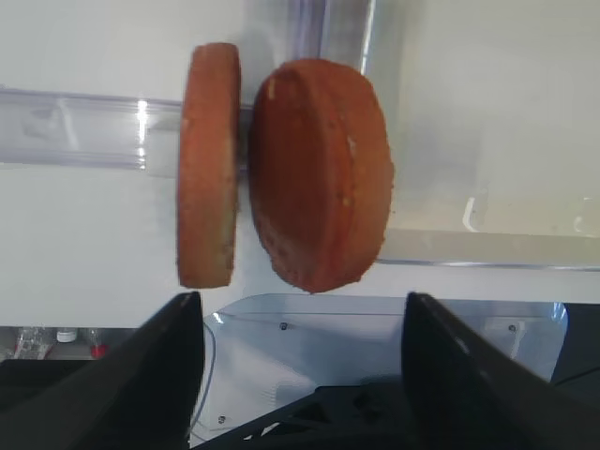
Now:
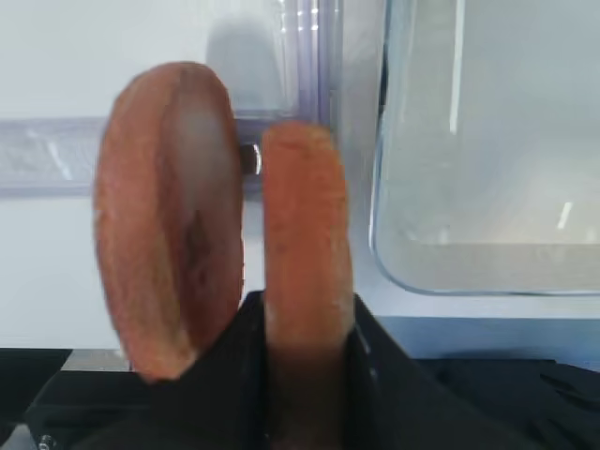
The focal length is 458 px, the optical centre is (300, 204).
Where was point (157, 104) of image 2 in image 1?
[223, 57]
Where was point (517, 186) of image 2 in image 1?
[440, 180]
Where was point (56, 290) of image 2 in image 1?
[36, 260]
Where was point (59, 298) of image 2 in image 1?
[37, 269]
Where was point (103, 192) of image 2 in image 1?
[188, 107]
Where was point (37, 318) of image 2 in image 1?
[8, 290]
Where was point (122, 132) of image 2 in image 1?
[201, 70]
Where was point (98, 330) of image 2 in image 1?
[70, 305]
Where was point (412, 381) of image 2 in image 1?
on the gripper
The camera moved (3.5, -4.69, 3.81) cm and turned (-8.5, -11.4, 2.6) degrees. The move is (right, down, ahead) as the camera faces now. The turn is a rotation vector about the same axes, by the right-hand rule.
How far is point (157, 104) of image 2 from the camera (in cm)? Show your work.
Match in image 1: (223, 57)
Lens distortion: small
With the camera's turn undone = (223, 57) rotated by (8.5, 11.4, -2.6) degrees = (305, -18)
Shift in x = 305 - 157 = 148 px
Pixels from centre = 305 - 300 = 5 px
Depth = (focal length · move right - pixels from centre · move ahead) / shift = (458 · 3.5 - 5 · 3.81) / 148 = (1603 - 19.05) / 148 = 1583.95 / 148 = 10.7 cm
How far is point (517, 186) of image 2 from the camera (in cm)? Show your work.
Match in image 1: (440, 180)
Lens distortion: small
With the camera's turn undone = (440, 180) rotated by (8.5, 11.4, -2.6) degrees = (549, 96)
Shift in y = 96 - 186 = -90 px
Pixels from centre = 96 - 204 = -108 px
Depth = (focal length · move down - pixels from centre · move ahead) / shift = (458 · (-4.69) - (-108) · 3.81) / (-90) = (-2148.02 - (-411.48)) / (-90) = -1736.54 / (-90) = 19.3 cm
